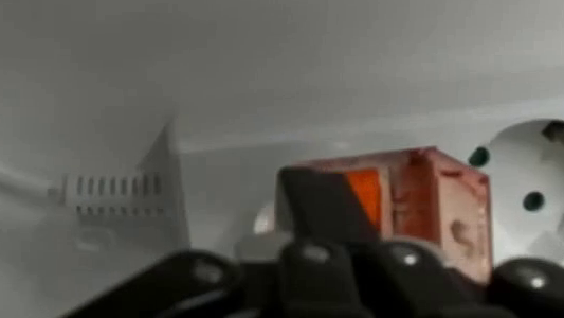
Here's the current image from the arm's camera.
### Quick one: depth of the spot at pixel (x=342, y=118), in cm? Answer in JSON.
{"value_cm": 20.7}

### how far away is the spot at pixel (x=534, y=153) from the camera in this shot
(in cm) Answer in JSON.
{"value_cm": 21.3}

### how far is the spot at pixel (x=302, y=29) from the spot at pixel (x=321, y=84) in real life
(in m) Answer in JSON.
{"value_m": 0.017}

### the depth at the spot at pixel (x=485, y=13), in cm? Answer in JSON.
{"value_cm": 22.5}

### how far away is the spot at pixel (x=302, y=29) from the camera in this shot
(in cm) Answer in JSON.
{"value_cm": 22.0}

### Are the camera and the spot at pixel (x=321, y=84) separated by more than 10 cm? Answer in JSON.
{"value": true}

